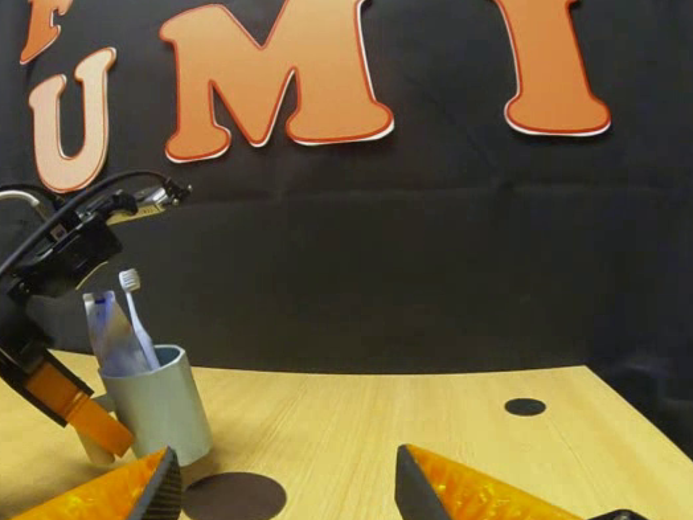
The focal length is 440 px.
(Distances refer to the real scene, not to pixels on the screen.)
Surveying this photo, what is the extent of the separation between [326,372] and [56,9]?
4.036 feet

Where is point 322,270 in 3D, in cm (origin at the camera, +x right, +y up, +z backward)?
(-3.7, -1.9, -65.8)

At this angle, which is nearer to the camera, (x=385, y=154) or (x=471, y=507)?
(x=471, y=507)

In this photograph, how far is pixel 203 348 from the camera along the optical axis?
0.726 metres

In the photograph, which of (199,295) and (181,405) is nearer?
(181,405)

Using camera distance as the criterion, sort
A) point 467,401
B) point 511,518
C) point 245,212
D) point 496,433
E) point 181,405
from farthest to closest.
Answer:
point 245,212 > point 467,401 > point 496,433 > point 181,405 > point 511,518

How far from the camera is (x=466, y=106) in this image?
55.8 cm

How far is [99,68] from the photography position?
2.342 feet

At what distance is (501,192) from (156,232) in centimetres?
58.9

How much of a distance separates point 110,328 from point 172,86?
1.905 feet

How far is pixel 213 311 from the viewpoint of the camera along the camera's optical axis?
71.1cm

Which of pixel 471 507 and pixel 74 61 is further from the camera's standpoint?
pixel 74 61

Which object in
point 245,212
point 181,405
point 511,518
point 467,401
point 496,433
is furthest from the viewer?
point 245,212

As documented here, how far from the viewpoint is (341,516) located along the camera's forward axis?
0.297 m

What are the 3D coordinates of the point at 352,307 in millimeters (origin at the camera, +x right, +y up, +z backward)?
(10, -83, -654)

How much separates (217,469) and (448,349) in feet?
1.278

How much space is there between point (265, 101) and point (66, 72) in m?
0.569

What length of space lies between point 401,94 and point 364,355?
457 millimetres

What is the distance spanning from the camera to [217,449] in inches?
16.42

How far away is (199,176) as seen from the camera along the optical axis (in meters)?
0.685

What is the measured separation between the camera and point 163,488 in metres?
0.111

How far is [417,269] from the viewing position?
62.0cm

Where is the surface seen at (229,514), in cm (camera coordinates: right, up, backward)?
(-9.2, -25.1, -29.6)
